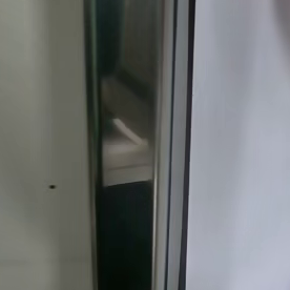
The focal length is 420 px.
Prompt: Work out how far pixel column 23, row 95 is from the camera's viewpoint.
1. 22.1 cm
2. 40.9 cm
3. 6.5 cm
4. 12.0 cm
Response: 4. 12.0 cm

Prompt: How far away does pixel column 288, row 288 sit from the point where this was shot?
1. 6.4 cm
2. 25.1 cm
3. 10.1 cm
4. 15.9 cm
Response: 4. 15.9 cm

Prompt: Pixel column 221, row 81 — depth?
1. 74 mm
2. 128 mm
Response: 2. 128 mm

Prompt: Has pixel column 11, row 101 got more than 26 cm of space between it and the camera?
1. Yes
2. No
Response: 2. No

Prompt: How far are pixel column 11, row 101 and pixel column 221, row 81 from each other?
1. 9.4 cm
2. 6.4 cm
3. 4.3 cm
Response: 2. 6.4 cm

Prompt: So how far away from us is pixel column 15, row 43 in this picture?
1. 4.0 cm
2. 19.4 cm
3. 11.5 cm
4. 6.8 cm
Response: 3. 11.5 cm

